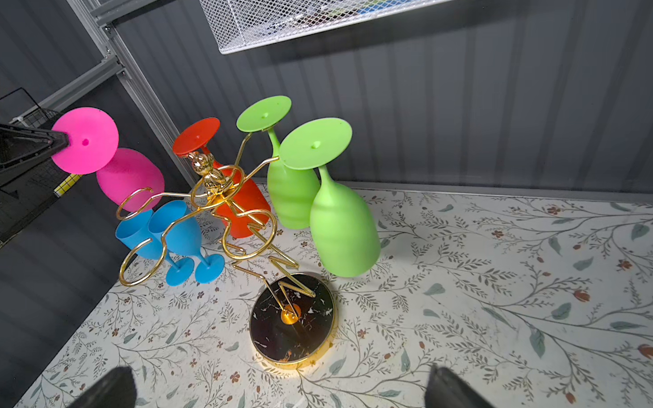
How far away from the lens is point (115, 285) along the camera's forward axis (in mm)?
686

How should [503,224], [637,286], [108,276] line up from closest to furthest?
[637,286] → [503,224] → [108,276]

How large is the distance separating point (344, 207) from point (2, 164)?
354mm

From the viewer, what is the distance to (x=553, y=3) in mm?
432

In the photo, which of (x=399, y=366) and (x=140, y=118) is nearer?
(x=399, y=366)

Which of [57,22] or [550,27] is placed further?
[57,22]

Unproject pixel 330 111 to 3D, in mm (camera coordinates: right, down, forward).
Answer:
(2, -181, 647)

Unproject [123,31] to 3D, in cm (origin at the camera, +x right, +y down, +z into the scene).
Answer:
(-50.1, -39.7, 68.0)

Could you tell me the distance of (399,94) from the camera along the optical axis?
57.5 cm

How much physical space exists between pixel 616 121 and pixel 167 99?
0.917 metres

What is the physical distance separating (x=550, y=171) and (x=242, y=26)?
559mm

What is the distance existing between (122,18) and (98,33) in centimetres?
8.1

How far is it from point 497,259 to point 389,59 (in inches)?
13.77

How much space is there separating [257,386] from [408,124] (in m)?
0.511

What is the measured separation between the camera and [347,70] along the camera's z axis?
1.881 ft

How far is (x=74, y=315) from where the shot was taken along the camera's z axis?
66.0 centimetres

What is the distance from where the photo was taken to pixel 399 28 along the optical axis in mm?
500

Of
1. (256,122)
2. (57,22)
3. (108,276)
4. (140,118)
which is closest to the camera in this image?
(256,122)

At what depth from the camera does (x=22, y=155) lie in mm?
268

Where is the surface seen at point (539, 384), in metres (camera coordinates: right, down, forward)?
(0.247, 0.201, 0.393)

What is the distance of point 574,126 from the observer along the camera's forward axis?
524mm

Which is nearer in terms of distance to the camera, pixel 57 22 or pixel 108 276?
pixel 57 22

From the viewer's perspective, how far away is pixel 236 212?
330mm
